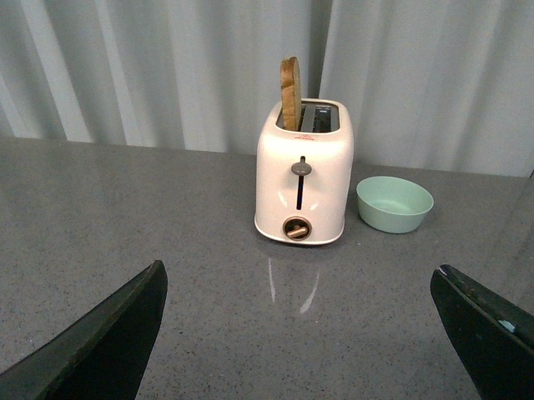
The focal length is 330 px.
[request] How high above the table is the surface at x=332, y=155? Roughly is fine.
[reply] It's 15 centimetres up.
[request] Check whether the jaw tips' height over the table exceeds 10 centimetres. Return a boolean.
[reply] True.
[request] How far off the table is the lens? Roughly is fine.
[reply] The camera is at 31 centimetres.
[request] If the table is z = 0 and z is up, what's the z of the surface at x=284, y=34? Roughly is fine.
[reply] It's 26 centimetres up.
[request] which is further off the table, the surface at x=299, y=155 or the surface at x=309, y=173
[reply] It's the surface at x=299, y=155.
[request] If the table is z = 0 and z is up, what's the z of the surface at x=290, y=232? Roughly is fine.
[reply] It's 4 centimetres up.
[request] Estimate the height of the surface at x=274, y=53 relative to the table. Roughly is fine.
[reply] Its height is 23 centimetres.
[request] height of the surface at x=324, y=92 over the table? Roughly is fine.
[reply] Its height is 16 centimetres.
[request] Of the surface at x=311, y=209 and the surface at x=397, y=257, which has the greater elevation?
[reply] The surface at x=311, y=209 is higher.
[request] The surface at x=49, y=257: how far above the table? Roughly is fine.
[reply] Its height is 0 centimetres.
